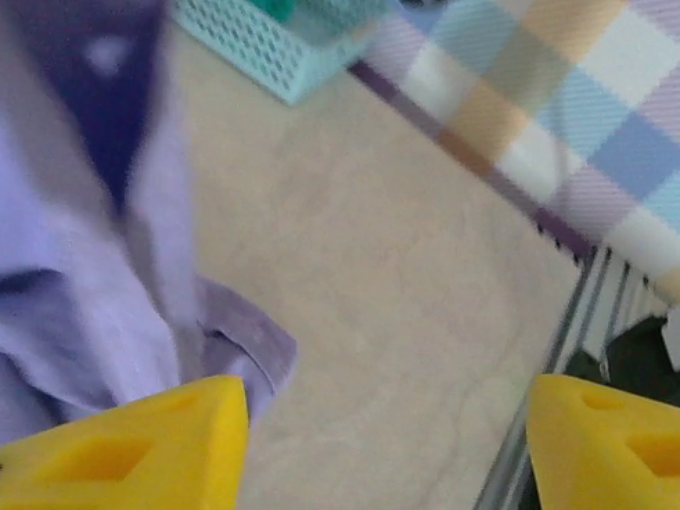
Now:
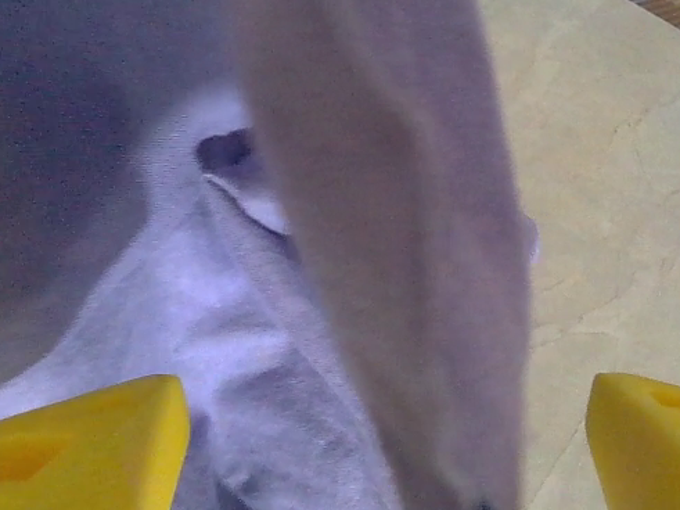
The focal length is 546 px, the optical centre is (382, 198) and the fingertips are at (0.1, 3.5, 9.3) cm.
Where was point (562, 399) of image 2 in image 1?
[292, 506]
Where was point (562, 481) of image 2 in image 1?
out of view
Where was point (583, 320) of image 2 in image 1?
[324, 431]
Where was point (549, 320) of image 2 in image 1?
[295, 432]
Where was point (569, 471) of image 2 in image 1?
out of view
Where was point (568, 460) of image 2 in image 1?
out of view
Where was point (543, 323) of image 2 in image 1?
[290, 434]
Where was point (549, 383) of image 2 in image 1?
[283, 491]
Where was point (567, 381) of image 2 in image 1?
[297, 490]
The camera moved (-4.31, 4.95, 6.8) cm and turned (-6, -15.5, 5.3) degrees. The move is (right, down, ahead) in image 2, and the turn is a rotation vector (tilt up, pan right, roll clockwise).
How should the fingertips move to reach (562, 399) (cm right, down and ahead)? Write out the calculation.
In image 1: (292, 506)
Lens distortion: small
With the camera's turn undone = (292, 506) rotated by (6, 15.5, -5.3) degrees = (466, 434)
Parallax in x = 466 - 562 = -96 px
Pixels from centre = 466 - 382 = 84 px
Depth = (focal length * move right - pixels from centre * move ahead) / parallax = (546 * (-4.31) - 84 * 6.8) / (-96) = (-2353.26 - 571.2) / (-96) = -2924.46 / (-96) = 30.5 cm
Right of the camera = (x - centre x) * depth / focal length = (562 - 382) * 30.5 / 546 = 10.1 cm
Down from the camera = (y - centre y) * depth / focal length = (399 - 198) * 30.5 / 546 = 11.2 cm
From the fingertips = (right, down, depth) - fingertips = (10.1, 11.2, 30.5) - (0.1, 3.5, 9.3) = (10.0, 7.7, 21.2) cm
Between the fingers? no
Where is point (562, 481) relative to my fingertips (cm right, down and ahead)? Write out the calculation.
In image 1: out of view, so can't triangulate
Depth by eye ≈ 26.9 cm
Right of the camera ≈ 9.0 cm
Down from the camera ≈ 14.1 cm
From the fingertips = (right, down, depth) - fingertips = (9.0, 14.1, 26.9) - (0.1, 3.5, 9.3) = (8.9, 10.6, 17.6) cm
Between the fingers? no
